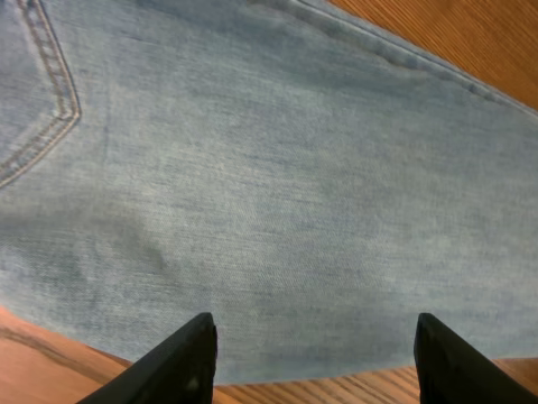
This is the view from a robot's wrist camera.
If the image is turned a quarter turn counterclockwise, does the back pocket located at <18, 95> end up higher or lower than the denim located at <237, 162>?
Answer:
Lower.
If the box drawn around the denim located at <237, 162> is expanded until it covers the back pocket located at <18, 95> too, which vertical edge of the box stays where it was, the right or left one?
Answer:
Right.
